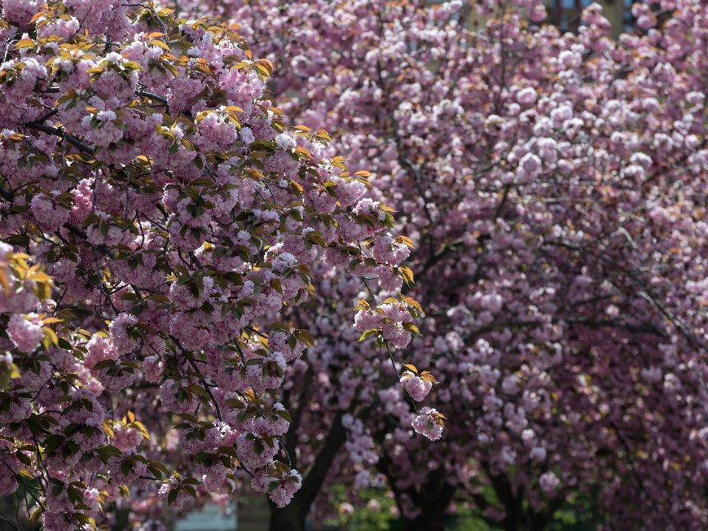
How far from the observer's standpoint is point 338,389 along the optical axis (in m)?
10.7

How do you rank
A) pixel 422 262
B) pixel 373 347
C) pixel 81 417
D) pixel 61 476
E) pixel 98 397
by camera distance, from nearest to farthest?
pixel 81 417, pixel 61 476, pixel 98 397, pixel 373 347, pixel 422 262

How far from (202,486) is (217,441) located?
32.6ft

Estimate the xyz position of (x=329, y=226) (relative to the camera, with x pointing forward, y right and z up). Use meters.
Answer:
(5.25, -0.13, 0.22)

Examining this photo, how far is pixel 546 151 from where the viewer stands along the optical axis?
33.3 feet

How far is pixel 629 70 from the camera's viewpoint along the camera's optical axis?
1399 cm

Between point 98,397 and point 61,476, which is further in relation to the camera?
point 98,397

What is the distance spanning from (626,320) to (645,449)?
356 centimetres

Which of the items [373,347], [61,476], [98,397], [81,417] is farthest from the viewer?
[373,347]

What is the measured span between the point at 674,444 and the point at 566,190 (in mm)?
4011

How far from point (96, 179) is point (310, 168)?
3.80ft

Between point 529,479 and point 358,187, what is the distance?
29.2 ft

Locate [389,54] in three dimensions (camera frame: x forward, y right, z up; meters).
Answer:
(11.66, 0.43, 2.56)

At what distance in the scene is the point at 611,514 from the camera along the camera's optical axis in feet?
55.2

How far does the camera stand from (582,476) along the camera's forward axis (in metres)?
14.7

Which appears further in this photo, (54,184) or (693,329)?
(693,329)

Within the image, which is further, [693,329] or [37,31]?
[693,329]

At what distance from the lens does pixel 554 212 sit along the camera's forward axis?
1153 centimetres

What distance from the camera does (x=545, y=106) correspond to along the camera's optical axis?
11.3 meters

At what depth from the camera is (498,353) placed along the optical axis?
34.9ft

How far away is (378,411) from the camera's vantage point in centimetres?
1119

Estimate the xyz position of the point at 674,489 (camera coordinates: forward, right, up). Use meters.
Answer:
(13.31, 4.42, -3.10)

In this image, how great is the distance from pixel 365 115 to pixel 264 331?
397cm
